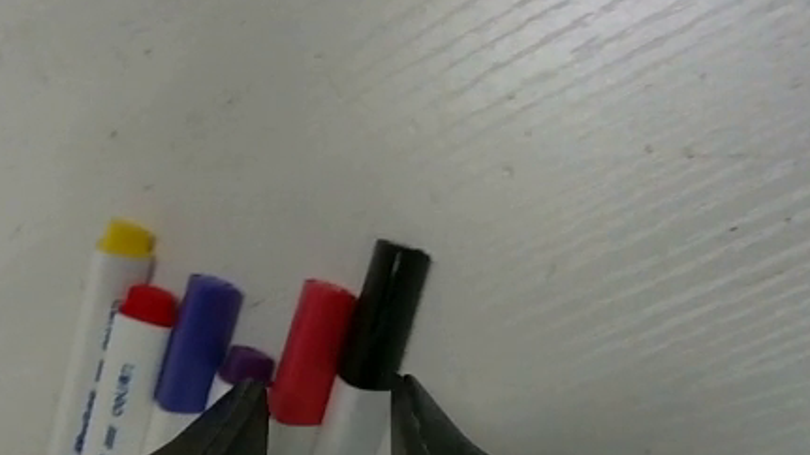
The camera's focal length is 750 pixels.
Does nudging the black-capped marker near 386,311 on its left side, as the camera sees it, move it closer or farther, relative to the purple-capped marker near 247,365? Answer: Farther
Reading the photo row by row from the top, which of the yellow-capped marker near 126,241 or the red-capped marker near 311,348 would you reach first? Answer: The yellow-capped marker
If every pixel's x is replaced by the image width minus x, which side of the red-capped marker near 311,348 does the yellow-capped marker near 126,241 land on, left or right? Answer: Right
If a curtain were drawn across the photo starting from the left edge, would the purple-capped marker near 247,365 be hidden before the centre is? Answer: Yes
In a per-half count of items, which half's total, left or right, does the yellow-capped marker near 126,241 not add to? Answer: Right
